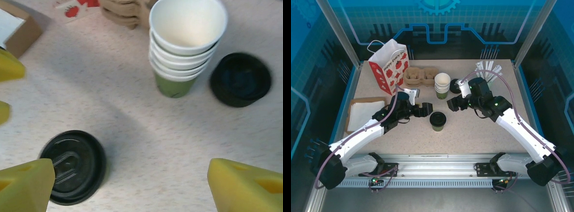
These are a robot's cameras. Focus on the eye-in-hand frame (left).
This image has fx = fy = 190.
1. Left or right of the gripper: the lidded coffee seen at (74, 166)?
Left.
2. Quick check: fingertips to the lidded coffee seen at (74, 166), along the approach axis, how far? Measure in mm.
96 mm.
